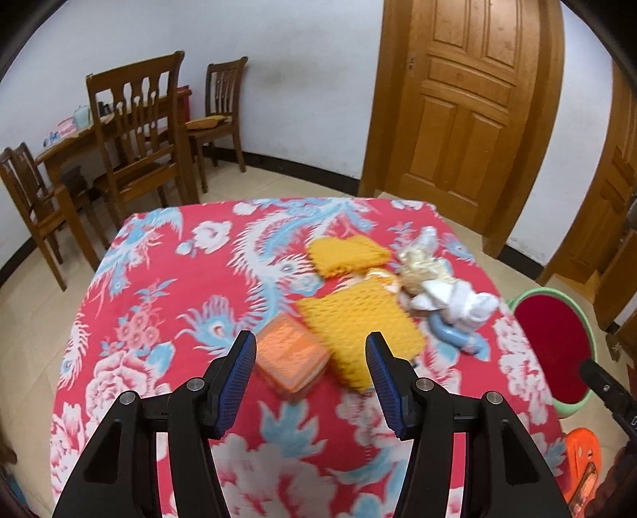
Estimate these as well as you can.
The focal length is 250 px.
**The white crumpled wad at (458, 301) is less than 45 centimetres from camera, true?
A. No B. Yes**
B

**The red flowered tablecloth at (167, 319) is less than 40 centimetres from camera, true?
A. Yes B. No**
A

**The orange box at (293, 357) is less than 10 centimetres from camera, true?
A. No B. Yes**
A

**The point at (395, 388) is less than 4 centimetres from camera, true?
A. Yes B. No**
B

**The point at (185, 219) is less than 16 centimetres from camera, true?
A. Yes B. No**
B

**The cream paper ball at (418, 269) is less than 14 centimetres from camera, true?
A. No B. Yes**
A

